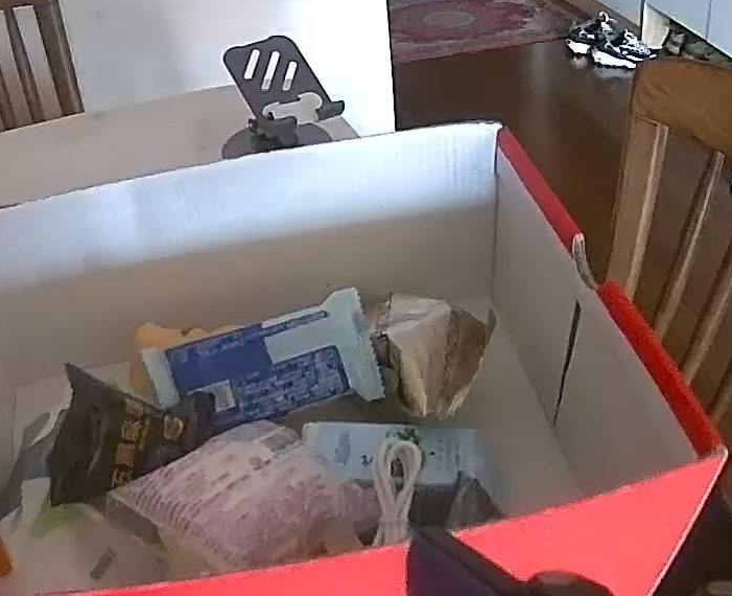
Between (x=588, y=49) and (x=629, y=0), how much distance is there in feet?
0.995

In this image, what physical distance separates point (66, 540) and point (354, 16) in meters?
1.259

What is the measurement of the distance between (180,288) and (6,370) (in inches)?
4.28

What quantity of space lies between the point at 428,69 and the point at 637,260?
1.790 m

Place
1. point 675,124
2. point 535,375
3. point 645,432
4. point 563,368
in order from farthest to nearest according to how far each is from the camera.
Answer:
point 675,124 → point 535,375 → point 563,368 → point 645,432

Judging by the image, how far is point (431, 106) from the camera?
2.258 meters

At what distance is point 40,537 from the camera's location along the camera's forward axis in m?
0.275

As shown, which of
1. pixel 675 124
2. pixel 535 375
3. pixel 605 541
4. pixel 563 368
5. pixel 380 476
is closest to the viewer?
pixel 605 541

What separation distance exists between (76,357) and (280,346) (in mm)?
135

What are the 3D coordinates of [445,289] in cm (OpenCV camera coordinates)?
(4.5, -0.5, 43.7)

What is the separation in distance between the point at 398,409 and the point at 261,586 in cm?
16.5

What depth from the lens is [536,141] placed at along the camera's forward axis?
2098mm

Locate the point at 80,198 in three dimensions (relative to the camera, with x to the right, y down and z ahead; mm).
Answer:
(-134, -49, 351)

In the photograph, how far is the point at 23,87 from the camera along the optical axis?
1.188 m

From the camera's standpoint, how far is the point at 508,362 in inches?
16.08

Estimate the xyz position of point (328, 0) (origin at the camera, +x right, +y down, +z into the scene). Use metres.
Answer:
(-0.050, -0.534, 1.335)

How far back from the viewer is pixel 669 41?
2482 millimetres

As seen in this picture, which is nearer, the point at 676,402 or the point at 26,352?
the point at 676,402

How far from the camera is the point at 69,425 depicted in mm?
286

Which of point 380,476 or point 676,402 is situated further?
point 380,476

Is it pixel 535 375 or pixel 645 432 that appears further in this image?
pixel 535 375

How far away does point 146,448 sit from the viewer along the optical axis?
293 millimetres

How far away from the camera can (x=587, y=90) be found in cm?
234.1
